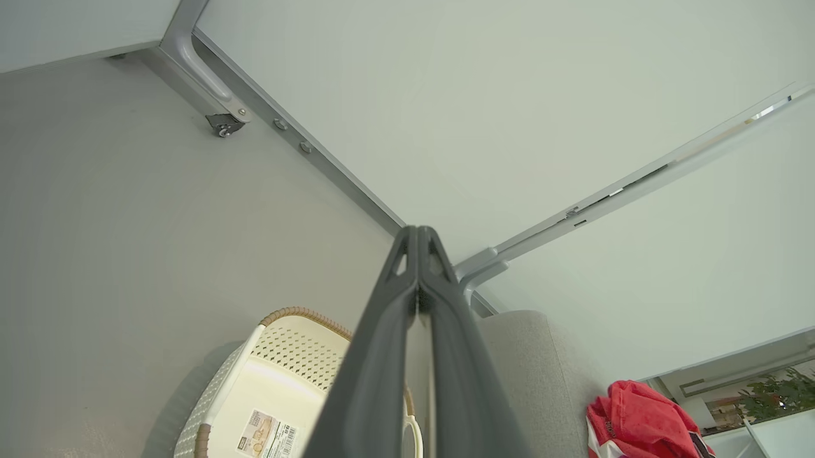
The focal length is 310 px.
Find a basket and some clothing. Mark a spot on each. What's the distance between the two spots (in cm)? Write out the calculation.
Basket: at (281, 356), depth: about 49.8 cm
Clothing: at (637, 413), depth: about 49.8 cm
Difference in the image plane: about 59.2 cm
Depth difference = 49.8 - 49.8 = 0.0 cm
Straight-line distance = sqrt(difference in the image plane^2 + depth difference^2) = sqrt(59.2^2 + 0.0^2) = 59.2 cm
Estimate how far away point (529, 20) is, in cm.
60.1
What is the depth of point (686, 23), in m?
0.565
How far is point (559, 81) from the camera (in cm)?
66.3
